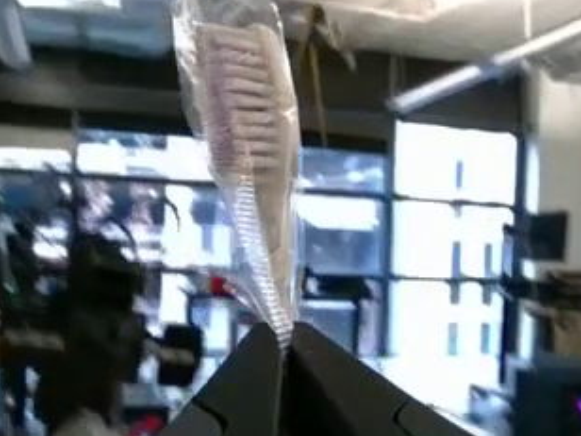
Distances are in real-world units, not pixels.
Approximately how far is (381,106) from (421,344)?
2020 millimetres

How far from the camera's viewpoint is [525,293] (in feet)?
13.36

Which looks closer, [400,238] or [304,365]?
[304,365]

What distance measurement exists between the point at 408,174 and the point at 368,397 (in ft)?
17.32

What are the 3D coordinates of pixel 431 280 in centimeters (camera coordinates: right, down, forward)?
(116.8, 52.8, 529.3)

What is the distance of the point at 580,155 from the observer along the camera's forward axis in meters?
5.19

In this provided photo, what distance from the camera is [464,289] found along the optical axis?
5.32 meters

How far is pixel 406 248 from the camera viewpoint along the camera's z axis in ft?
17.26

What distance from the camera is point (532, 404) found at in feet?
11.11

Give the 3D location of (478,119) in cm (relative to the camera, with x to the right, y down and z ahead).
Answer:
(157.9, -82.9, 544.5)

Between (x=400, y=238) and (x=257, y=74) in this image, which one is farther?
(x=400, y=238)

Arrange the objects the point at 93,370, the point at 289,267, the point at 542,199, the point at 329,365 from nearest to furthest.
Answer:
the point at 329,365 → the point at 289,267 → the point at 93,370 → the point at 542,199

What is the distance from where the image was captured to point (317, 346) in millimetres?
92

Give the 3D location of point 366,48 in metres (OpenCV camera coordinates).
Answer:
(0.615, -1.398, 5.234)

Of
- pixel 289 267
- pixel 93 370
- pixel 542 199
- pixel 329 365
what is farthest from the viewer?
pixel 542 199

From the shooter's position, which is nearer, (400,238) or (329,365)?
(329,365)

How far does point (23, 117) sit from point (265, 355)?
465.5 centimetres

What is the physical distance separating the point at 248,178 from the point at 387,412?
51 millimetres

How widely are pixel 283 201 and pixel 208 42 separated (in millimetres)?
32

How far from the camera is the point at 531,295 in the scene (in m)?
4.02

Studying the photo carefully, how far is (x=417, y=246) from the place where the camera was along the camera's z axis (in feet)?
17.32

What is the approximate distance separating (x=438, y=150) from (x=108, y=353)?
4934mm

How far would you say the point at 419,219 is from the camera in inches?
208.16
